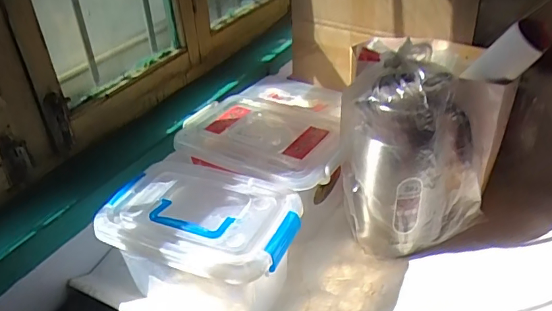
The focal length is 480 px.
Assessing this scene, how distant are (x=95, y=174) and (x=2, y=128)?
218 mm

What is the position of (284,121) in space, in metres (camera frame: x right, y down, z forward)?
(0.015, -0.064, 0.904)

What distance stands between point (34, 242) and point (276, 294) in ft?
1.19

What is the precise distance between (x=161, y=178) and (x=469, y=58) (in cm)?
58.0

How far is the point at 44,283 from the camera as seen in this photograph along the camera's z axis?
0.73m

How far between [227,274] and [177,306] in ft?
0.68

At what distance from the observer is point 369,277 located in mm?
770

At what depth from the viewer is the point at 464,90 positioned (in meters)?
0.72

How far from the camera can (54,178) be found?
814 millimetres

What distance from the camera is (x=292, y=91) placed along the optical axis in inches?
40.91

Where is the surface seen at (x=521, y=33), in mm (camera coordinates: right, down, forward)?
(354, -175, 695)

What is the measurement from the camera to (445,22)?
0.89 m

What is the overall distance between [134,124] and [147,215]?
12.19 inches

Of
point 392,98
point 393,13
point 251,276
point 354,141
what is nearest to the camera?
point 251,276

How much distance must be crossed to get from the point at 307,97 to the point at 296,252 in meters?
0.37

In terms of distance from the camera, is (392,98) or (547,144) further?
(547,144)

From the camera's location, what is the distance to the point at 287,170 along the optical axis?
0.76 meters

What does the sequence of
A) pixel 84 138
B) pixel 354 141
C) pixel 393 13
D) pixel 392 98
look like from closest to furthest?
pixel 392 98 < pixel 354 141 < pixel 84 138 < pixel 393 13

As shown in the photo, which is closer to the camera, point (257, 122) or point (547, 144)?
point (257, 122)

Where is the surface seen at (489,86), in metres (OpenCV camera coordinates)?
(0.324, -0.104, 0.730)

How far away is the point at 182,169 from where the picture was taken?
2.530 feet

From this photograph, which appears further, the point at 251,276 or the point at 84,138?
the point at 84,138

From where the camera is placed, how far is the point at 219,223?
26.28 inches
